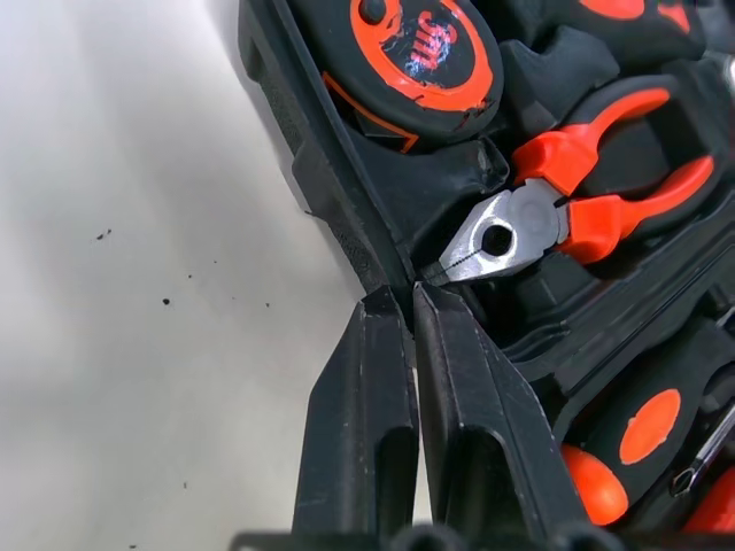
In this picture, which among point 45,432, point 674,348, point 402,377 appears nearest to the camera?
point 402,377

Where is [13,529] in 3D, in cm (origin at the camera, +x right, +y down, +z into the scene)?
(-7.3, 5.2, 9.2)

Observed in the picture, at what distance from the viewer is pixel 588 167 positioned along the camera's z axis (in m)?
0.12

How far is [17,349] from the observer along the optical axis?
0.10 m

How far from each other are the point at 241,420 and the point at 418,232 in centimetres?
6.5

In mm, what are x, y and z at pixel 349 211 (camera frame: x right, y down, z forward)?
(-4, -15, 103)

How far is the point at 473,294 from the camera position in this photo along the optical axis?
0.12 metres

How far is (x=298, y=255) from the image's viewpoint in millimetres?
126

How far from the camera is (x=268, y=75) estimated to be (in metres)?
0.11

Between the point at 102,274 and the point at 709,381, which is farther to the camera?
the point at 709,381

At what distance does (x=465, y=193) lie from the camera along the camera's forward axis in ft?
0.38

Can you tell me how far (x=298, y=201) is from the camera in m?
0.13

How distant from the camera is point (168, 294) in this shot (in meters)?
0.11

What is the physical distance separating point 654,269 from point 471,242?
0.06 metres

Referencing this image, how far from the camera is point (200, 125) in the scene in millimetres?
121

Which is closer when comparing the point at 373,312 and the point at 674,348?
the point at 373,312

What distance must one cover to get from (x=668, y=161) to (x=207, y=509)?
0.557 feet

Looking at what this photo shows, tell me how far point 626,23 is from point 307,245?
12.2cm

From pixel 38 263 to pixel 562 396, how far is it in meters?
0.13

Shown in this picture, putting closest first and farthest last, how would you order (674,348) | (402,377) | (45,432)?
(402,377), (45,432), (674,348)

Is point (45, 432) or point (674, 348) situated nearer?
point (45, 432)

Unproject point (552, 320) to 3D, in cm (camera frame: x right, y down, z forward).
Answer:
(4.8, 1.1, 11.5)
